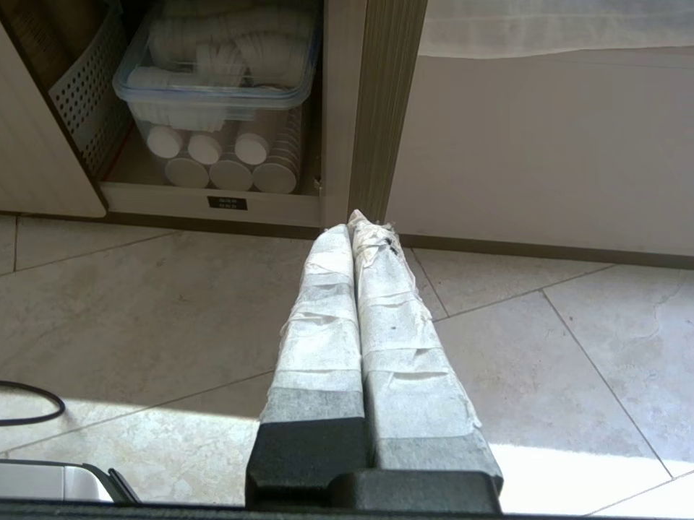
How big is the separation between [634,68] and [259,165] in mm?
552

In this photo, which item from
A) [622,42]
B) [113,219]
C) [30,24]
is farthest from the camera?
[113,219]

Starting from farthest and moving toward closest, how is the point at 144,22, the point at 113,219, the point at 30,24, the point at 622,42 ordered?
1. the point at 113,219
2. the point at 144,22
3. the point at 30,24
4. the point at 622,42

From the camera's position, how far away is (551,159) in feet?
2.362

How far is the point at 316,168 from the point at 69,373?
545mm

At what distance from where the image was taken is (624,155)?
708mm

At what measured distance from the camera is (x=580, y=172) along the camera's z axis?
737mm

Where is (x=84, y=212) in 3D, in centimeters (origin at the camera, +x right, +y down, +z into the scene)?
(-49.8, -9.0, 84.4)

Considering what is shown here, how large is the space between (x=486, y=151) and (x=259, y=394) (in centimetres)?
51.2

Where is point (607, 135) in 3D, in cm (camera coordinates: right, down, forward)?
(36.4, -17.5, 68.0)

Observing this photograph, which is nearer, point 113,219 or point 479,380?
point 479,380

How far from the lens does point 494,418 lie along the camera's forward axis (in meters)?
0.744

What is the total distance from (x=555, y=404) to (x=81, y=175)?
86.9cm

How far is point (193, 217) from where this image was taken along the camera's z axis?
0.871m

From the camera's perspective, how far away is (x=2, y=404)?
0.694 metres

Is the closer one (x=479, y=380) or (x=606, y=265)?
(x=479, y=380)

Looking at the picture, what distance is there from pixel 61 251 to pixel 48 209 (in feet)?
0.279

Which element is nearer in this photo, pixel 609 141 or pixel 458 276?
pixel 609 141

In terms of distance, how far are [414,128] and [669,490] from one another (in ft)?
2.107

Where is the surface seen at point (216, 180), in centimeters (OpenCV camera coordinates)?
(-24.1, -14.7, 84.1)

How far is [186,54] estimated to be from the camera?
0.758m

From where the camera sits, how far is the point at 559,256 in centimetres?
92.0

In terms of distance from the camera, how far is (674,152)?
2.296 ft
